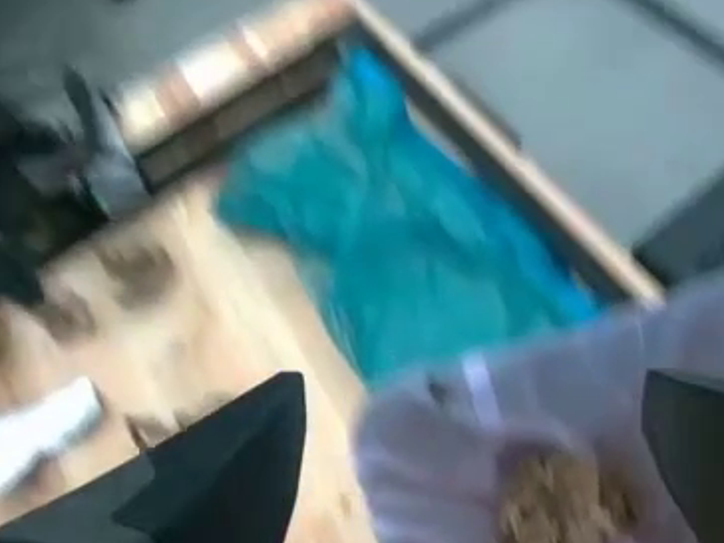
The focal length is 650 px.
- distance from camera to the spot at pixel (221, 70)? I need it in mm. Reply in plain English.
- By my estimate, the spot at pixel (221, 70) is 788 mm from the camera.
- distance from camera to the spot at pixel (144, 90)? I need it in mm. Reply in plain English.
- By my estimate, the spot at pixel (144, 90) is 810 mm from the camera.
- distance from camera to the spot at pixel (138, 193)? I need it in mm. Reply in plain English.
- By my estimate, the spot at pixel (138, 193) is 703 mm from the camera.
